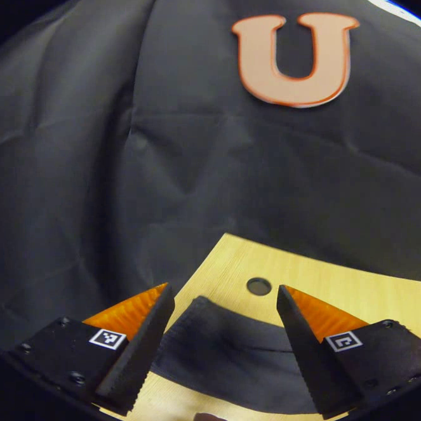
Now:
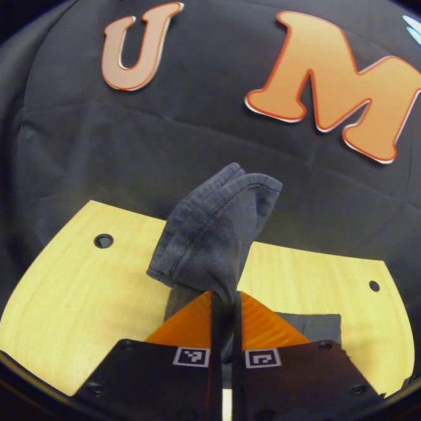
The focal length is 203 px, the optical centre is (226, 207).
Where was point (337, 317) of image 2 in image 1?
out of view
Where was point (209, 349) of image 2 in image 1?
on the gripper
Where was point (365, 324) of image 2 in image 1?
out of view
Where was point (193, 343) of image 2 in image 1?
on the gripper
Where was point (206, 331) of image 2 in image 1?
on the gripper
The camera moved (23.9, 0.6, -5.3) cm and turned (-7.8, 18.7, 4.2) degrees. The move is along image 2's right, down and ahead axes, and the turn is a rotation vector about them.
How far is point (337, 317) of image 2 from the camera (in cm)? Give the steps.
Match in image 1: out of view, so can't triangulate
Estimated depth ~ 40.0 cm
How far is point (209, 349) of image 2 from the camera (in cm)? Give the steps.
Match in image 1: it moves with the camera, so can't triangulate
Estimated depth ~ 6.8 cm
